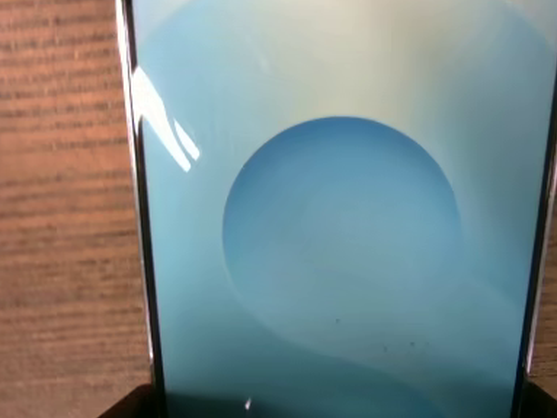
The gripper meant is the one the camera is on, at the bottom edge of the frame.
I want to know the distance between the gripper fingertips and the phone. about 6.0 centimetres
